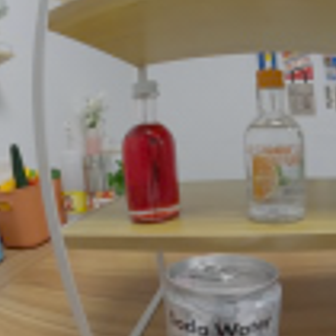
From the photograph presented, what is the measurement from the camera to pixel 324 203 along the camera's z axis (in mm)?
194

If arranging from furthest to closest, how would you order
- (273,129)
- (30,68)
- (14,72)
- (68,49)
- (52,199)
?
(68,49)
(30,68)
(14,72)
(52,199)
(273,129)

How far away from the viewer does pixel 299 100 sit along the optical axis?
1.756 m

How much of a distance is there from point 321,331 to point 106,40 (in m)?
0.375

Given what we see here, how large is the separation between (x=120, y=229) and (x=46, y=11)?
0.567 feet

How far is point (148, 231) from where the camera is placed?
173mm

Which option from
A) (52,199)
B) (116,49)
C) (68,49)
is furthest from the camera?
(68,49)

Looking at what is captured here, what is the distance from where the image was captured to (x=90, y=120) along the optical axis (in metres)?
1.365

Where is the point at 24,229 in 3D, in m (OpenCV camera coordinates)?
(-0.355, 0.130, 0.603)

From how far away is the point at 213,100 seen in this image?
1.939 metres

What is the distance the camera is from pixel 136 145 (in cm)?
18.7

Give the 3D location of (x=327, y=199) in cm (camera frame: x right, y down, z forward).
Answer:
(13.1, 2.3, 20.3)

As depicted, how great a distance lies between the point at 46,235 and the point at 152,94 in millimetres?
590

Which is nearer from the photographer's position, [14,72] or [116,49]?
[116,49]

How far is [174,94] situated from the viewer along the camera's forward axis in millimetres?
2015

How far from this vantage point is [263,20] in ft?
0.690

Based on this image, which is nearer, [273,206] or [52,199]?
[273,206]

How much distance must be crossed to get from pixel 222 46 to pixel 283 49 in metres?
0.072

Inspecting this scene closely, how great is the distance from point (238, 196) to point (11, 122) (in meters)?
1.043

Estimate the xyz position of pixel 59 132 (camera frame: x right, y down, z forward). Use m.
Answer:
(-0.535, -0.186, 1.293)

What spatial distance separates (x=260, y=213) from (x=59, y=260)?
0.145 m

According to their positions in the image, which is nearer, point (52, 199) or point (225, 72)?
point (52, 199)

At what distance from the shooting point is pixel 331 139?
5.634 ft
